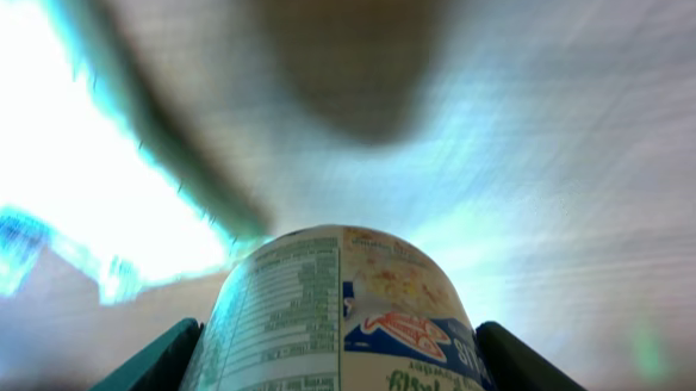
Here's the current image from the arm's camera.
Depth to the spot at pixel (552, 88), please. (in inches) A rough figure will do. 5 in
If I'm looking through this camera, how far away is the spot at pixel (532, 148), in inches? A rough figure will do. 5 in
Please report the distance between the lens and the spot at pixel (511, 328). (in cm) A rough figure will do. 21 cm
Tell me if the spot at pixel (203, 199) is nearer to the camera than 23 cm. yes
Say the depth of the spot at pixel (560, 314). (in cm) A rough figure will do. 20 cm
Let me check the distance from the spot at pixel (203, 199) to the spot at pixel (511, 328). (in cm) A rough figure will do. 18 cm
